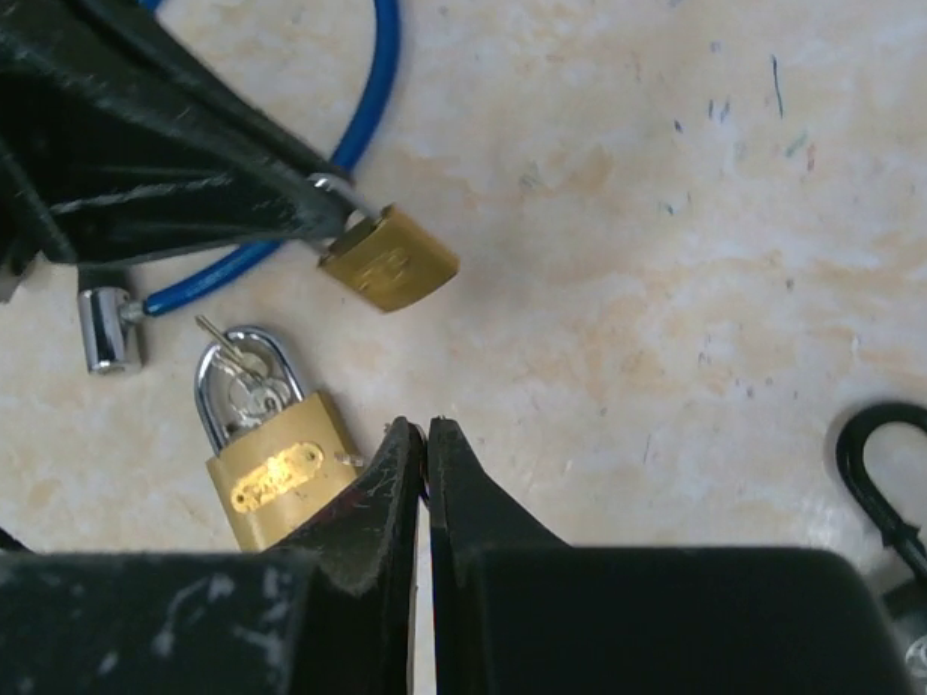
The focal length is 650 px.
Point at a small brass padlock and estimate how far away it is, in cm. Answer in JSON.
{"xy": [389, 259], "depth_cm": 20.4}
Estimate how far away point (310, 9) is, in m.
0.32
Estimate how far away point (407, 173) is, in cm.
29.7
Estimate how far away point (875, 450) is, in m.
0.23
